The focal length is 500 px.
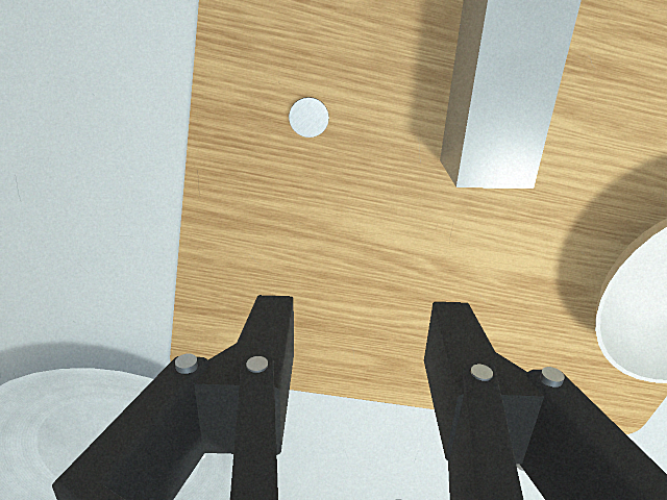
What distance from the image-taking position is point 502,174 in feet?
0.90

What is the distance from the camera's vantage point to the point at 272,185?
319 mm

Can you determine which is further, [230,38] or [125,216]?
[125,216]

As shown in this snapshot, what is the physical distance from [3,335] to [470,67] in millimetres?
376

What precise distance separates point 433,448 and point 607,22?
36.2 cm

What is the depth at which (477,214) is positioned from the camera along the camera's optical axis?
0.33 m

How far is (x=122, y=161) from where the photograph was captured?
31.0 centimetres

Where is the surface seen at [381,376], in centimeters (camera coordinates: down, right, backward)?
(10.4, 4.0, -40.7)

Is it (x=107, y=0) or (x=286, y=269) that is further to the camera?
(x=286, y=269)

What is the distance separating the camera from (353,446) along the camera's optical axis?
0.45 m

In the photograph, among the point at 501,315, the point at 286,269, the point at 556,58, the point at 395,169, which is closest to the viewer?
the point at 556,58

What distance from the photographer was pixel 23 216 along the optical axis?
326mm

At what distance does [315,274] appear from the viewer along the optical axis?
0.35 m

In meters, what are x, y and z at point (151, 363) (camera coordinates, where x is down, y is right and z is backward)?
(0.089, -0.144, -0.393)

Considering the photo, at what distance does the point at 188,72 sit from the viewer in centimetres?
28.4

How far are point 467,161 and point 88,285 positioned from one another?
27.2 cm

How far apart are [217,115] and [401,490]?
0.39m
